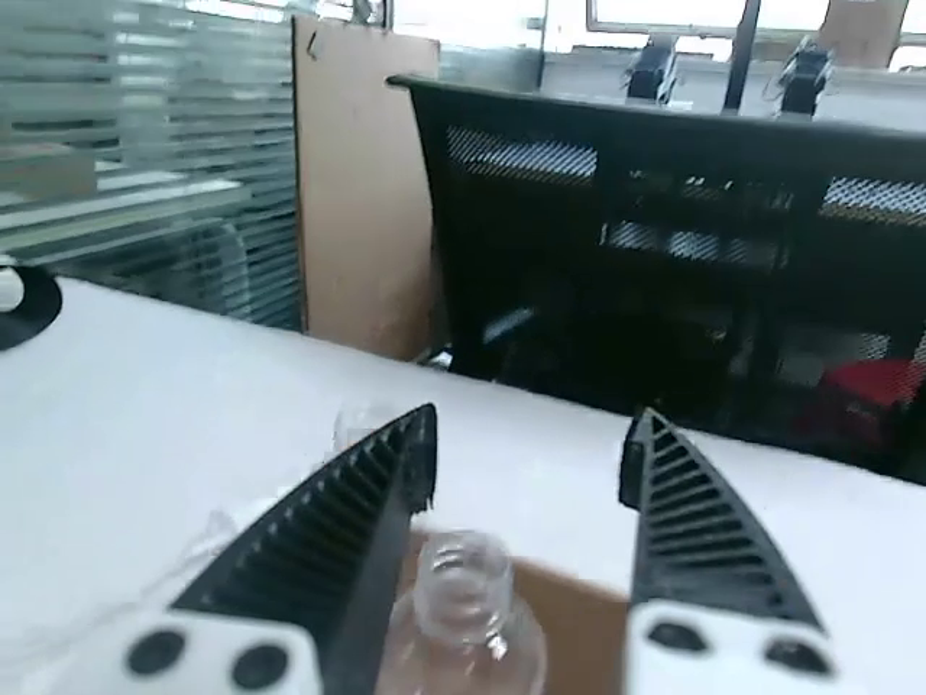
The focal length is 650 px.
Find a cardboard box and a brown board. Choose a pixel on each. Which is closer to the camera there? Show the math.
Cardboard box: at (39, 173), depth ≈ 71.8 cm
Brown board: at (365, 203), depth ≈ 100.7 cm
Compare the depths: 71.8 < 100.7
Closer to the camera: cardboard box
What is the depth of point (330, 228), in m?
0.956
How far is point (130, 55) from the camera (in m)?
0.777
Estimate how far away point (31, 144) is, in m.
0.703
